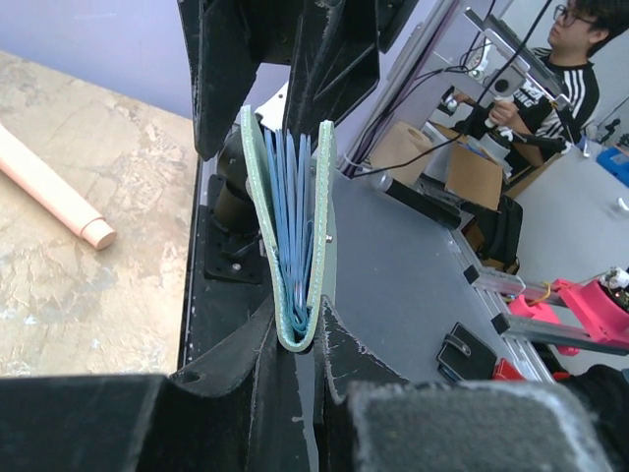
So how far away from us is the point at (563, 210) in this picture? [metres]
2.465 m
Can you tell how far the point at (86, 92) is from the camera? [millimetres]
588 mm
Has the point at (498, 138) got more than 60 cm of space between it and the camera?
Yep
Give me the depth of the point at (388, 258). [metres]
0.652 m
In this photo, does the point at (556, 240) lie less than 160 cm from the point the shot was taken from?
Nope
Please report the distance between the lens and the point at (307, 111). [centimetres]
17.7 cm
